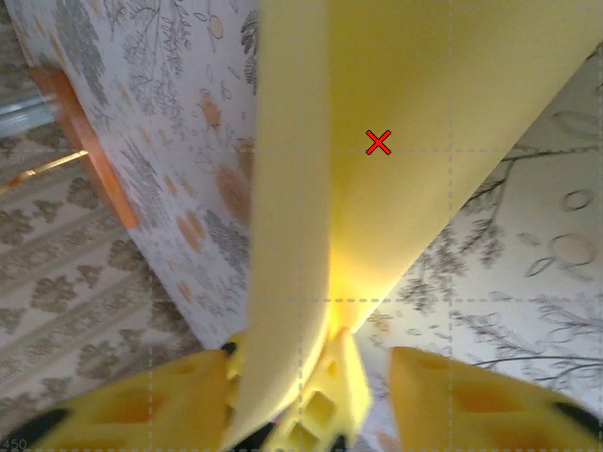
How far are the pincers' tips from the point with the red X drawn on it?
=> 61 millimetres
